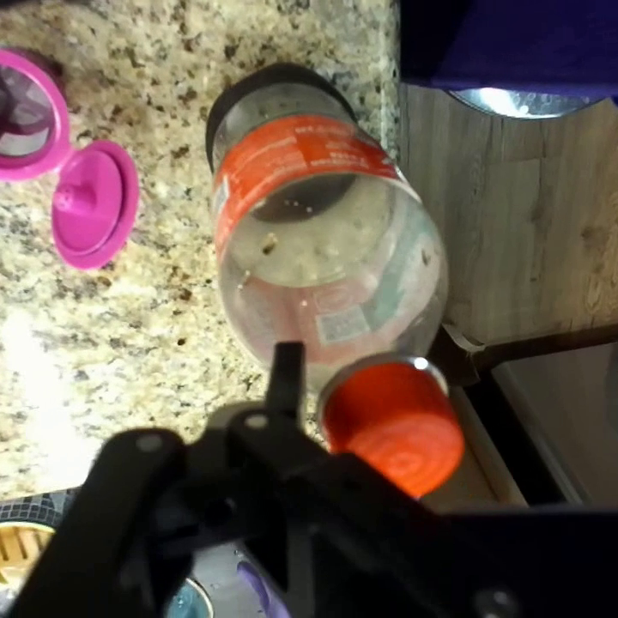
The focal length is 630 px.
Imagine showing someone this image flipped left-to-right; which object would they see farther left, the pink lid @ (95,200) or the orange cap @ (389,417)? Answer: The orange cap.
Reading this photo left to right like a line of text, which comes first, the pink lid or the orange cap @ (389,417)? Answer: The pink lid.
